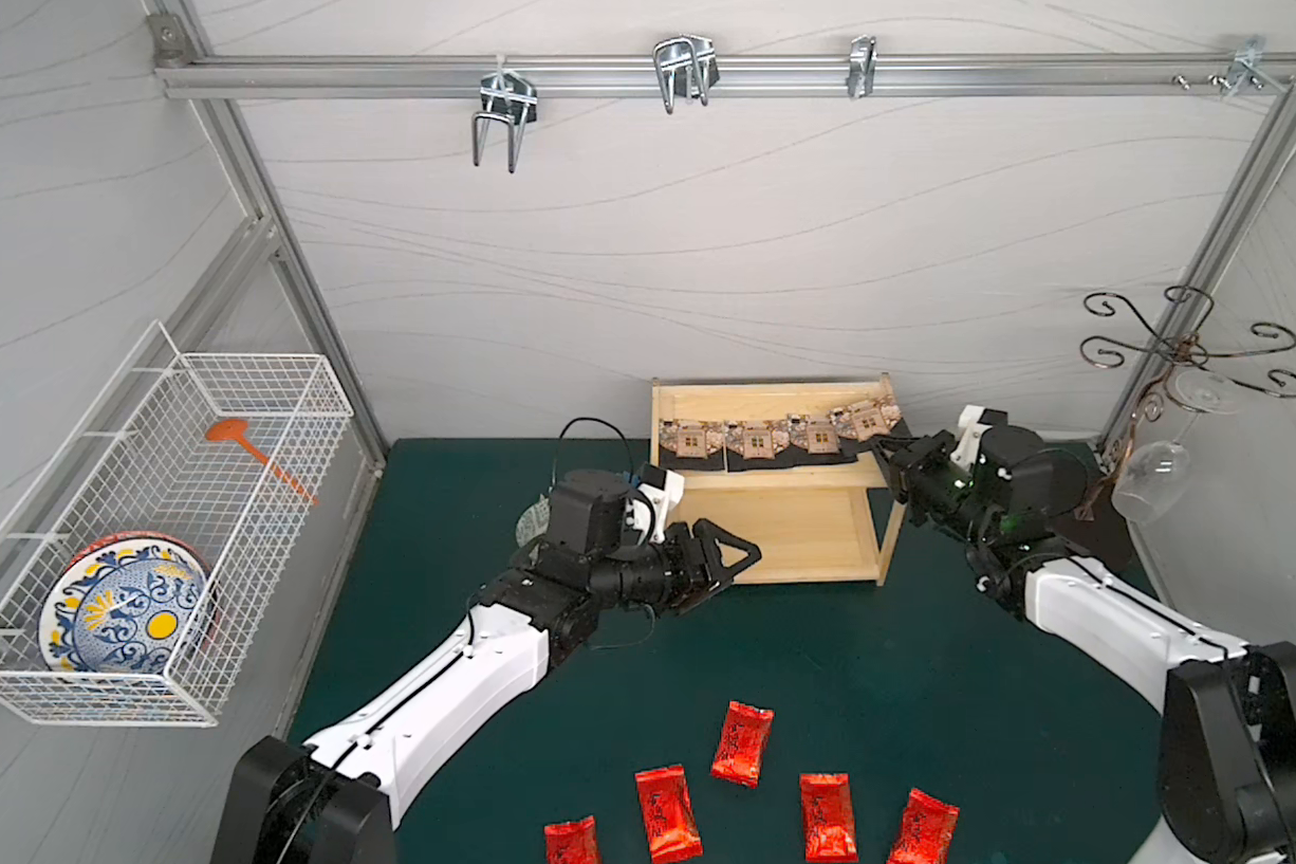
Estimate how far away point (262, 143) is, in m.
0.895
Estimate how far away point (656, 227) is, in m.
0.984
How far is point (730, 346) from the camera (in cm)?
113.8
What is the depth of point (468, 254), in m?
1.019
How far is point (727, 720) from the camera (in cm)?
92.3
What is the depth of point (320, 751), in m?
0.455
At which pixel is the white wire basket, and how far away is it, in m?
(213, 470), 0.774 m
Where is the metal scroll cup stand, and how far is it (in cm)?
(1103, 352), 87.7 cm
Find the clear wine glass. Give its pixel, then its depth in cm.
(1153, 463), 92.2 cm
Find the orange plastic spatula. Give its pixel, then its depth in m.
(226, 428), 0.802 m
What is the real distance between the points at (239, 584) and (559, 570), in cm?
25.8
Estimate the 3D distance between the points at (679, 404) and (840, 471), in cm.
23.0
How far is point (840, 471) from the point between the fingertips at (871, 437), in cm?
5.5
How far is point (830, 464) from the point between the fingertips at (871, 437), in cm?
5.9
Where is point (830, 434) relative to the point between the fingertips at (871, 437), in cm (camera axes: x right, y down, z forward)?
-3.9, -1.0, 5.6
